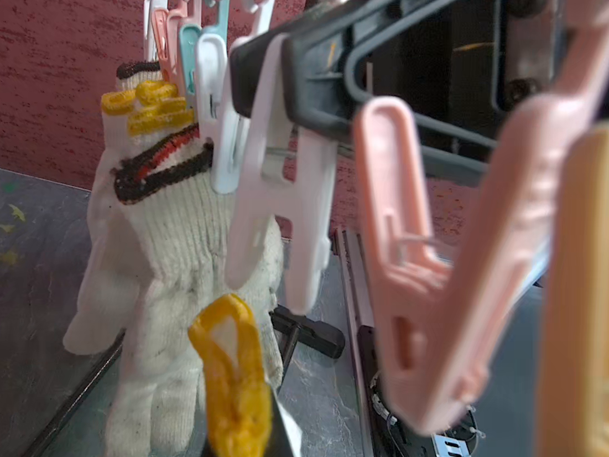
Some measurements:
Camera distance of the spot at pixel (30, 158) in inches?
Answer: 25.3 in
does the spot at pixel (21, 190) sit closer to the lens than the spot at pixel (293, 401) does
Return a boolean.
Answer: false
Tell me the distance between the camera and the spot at pixel (84, 89). Measure in inches.
Answer: 22.4 in
What distance separates the spot at pixel (74, 37) from the camera in inches?
Answer: 20.4 in
